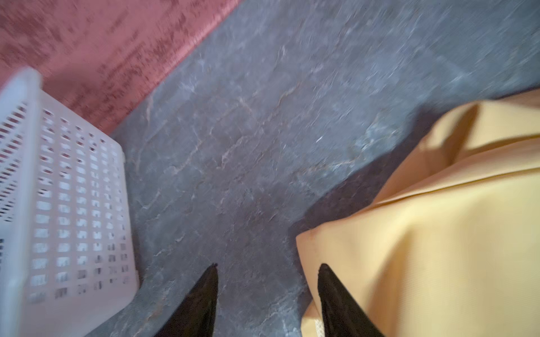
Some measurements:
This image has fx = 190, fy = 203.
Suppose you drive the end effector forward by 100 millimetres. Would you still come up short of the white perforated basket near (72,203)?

no

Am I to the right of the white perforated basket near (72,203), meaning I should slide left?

yes

